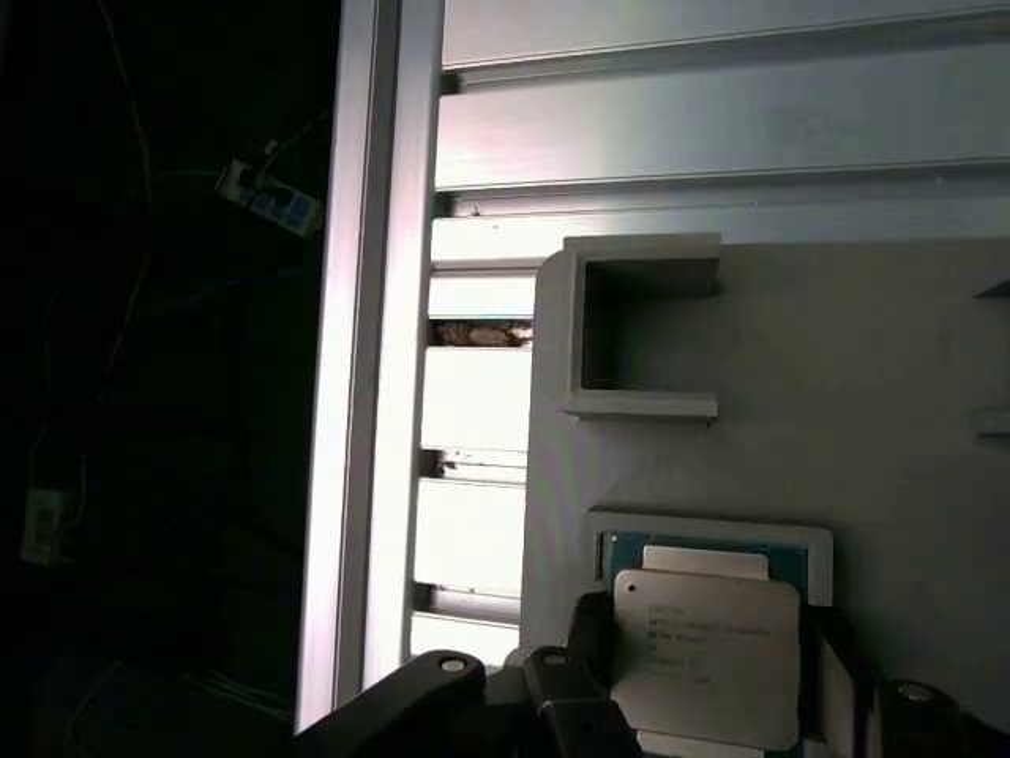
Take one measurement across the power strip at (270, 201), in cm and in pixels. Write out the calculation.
True size ~ 6.8 cm
Edges: (263, 217), (280, 182)
Size in pixels = sqrt((280 - 263)**2 + (217 - 182)**2) = 39 px
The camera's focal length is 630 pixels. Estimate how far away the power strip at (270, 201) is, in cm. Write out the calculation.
Depth = focal length * true size / size in pixels = 630 * 6.8 / 39 = 109.8 cm
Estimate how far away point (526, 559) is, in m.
0.162
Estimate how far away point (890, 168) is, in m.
0.159
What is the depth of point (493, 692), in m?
0.103
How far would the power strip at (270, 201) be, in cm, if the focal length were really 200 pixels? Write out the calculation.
Depth = focal length * true size / size in pixels = 200 * 6.8 / 39 = 34.9 cm
